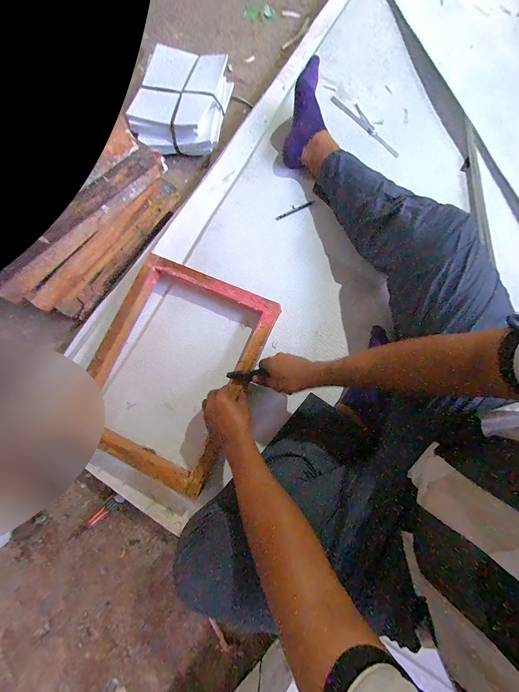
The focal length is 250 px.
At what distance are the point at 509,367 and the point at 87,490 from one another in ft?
2.73

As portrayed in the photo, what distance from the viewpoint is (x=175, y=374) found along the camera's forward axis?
2.021 ft

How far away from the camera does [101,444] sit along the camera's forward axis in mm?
529

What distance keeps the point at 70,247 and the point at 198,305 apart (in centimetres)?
31.9

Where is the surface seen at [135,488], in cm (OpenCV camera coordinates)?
(-27.7, 31.9, 55.1)

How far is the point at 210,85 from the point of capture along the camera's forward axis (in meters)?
0.76

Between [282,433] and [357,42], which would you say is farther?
[357,42]

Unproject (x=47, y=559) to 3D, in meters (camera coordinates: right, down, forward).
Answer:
(-0.482, 0.485, 0.557)

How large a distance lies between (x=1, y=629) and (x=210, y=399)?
692 mm

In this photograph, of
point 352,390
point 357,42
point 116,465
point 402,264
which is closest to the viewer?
point 352,390

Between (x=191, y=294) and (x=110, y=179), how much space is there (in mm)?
305

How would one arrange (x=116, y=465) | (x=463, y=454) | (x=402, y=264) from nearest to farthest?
(x=463, y=454)
(x=402, y=264)
(x=116, y=465)

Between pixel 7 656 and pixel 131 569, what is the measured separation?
0.33 meters

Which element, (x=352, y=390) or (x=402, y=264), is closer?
(x=352, y=390)

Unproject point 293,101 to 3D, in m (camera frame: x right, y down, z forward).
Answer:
(0.085, -0.621, 0.641)

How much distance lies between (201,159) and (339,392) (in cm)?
78.4

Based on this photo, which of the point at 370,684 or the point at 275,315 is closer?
the point at 370,684

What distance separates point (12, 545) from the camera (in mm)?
563

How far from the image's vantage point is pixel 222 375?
607 mm

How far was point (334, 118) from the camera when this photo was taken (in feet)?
2.35

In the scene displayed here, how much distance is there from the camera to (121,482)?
55.7 cm

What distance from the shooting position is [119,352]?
23.45 inches

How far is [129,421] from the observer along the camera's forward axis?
56.1 centimetres
